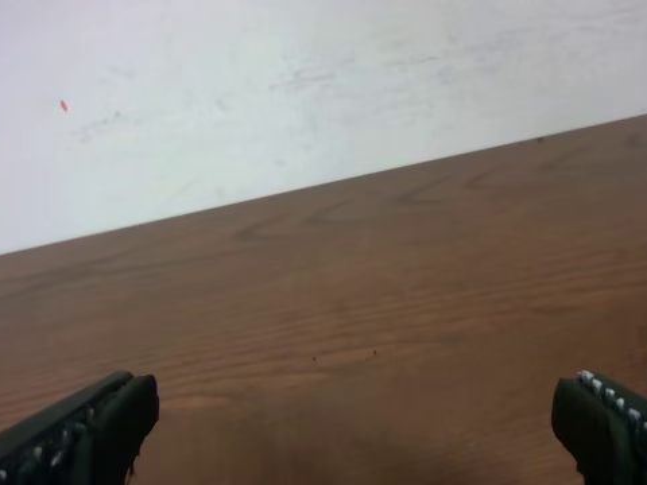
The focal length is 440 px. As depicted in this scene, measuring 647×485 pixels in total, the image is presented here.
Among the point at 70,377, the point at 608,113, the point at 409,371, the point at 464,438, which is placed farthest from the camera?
the point at 608,113

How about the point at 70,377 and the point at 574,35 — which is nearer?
the point at 70,377

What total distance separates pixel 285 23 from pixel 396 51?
14.3cm

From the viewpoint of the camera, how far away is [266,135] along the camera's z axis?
22.88 inches

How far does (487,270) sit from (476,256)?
0.024 meters

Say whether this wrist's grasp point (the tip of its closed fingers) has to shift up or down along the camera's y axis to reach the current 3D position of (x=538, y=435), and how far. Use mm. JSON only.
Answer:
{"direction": "down", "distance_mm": 80}

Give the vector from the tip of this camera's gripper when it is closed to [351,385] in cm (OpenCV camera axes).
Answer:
(1.3, 6.8, 21.3)

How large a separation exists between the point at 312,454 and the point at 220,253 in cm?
28.7

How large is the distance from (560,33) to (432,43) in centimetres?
18.2

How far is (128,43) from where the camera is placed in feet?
1.698

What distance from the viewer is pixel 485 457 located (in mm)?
244

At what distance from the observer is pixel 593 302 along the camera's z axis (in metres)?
0.328

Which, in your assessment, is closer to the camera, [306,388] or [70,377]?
[306,388]

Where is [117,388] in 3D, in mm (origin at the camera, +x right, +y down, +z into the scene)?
(-39, 28, 87)

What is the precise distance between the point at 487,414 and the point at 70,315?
1.326 ft

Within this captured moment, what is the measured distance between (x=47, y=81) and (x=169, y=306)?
1.023 ft

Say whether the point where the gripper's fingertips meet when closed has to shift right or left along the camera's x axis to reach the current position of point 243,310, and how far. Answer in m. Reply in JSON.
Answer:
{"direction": "left", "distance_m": 0.079}

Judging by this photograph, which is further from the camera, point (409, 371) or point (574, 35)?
point (574, 35)

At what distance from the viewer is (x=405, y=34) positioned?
54.4 centimetres

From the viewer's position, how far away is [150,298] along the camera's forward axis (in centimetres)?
45.5

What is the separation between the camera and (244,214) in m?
0.584

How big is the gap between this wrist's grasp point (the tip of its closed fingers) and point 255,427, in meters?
0.225

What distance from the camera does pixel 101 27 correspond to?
1.666ft

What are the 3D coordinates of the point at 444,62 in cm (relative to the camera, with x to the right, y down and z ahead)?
(15.9, -23.7, 56.4)

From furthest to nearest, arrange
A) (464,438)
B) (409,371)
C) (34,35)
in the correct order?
(34,35) → (409,371) → (464,438)

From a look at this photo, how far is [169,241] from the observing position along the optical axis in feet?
1.820

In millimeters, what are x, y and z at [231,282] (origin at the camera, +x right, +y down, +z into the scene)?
(-93, 41, 453)
